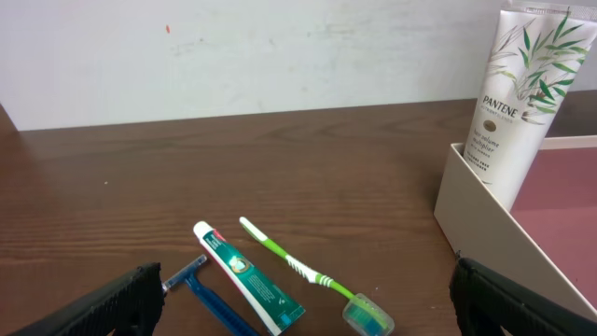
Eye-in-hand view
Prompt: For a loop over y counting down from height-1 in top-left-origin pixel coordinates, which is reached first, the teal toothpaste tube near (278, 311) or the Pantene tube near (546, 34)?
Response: the teal toothpaste tube

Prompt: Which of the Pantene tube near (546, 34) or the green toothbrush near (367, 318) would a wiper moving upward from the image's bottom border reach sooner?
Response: the green toothbrush

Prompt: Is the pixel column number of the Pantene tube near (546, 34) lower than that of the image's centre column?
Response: no

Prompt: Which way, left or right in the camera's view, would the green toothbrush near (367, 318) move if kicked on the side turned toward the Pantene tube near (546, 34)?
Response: left

